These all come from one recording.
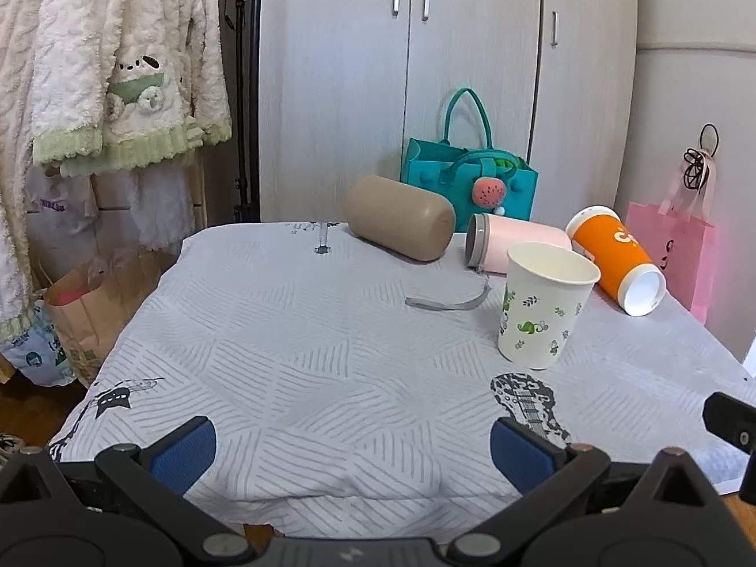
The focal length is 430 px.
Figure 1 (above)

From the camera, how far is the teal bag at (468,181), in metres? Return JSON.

{"value_m": 0.837}

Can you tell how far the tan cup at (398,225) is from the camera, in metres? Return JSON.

{"value_m": 0.439}

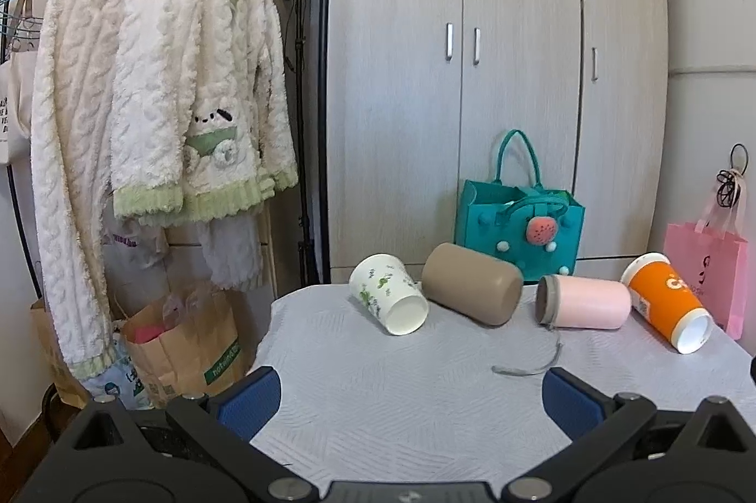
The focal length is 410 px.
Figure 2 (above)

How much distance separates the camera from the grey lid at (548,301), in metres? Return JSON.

{"value_m": 0.444}

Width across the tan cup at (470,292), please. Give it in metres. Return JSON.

{"value_m": 0.076}

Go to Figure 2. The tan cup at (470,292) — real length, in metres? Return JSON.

{"value_m": 0.122}

